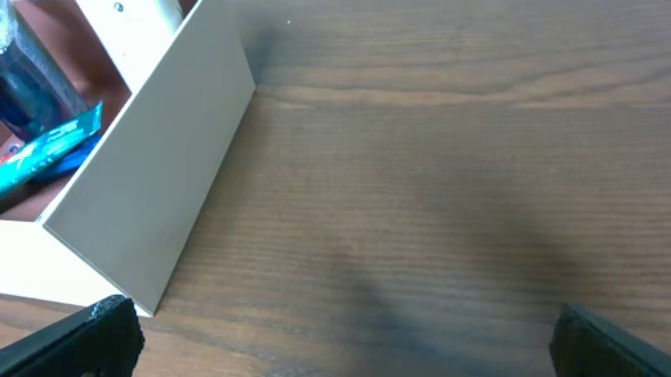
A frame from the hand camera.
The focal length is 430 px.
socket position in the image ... not visible
the spot at column 37, row 154 observed depth ... 27cm
the spot at column 568, row 140 to the spot at column 228, row 173 dist ... 22cm
depth at the container at pixel column 146, row 194 ... 22cm
